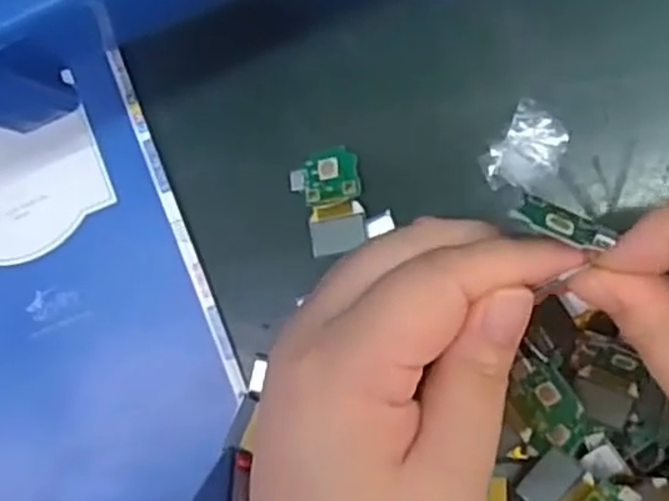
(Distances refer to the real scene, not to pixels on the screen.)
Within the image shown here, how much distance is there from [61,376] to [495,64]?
20.3cm

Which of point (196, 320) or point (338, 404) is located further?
point (196, 320)

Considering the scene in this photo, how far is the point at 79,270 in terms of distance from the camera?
326mm

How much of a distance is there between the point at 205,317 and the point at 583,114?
0.158 meters

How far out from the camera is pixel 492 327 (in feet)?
0.695

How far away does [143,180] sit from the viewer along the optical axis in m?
0.318

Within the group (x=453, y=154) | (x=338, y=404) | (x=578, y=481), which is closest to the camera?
(x=338, y=404)

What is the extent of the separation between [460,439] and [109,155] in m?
0.180

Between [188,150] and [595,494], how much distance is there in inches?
7.56

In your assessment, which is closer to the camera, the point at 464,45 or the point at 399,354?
the point at 399,354

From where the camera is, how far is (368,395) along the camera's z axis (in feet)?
0.669

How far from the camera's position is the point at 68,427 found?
328 mm

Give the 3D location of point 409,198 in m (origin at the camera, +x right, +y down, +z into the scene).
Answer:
(0.028, -0.019, 0.306)

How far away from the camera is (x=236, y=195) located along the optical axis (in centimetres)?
31.4

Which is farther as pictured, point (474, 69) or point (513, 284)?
point (474, 69)

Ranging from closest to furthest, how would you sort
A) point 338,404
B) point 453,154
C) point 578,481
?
point 338,404, point 578,481, point 453,154

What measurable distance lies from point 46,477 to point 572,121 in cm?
24.2

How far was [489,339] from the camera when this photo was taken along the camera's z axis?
212 millimetres

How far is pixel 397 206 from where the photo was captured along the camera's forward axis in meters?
0.306

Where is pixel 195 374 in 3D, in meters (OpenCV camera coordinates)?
(-0.053, 0.047, 0.317)

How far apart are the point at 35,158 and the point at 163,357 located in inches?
3.65

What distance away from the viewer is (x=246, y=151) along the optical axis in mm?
314

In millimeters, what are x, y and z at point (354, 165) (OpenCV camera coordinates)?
(7, -31, 306)
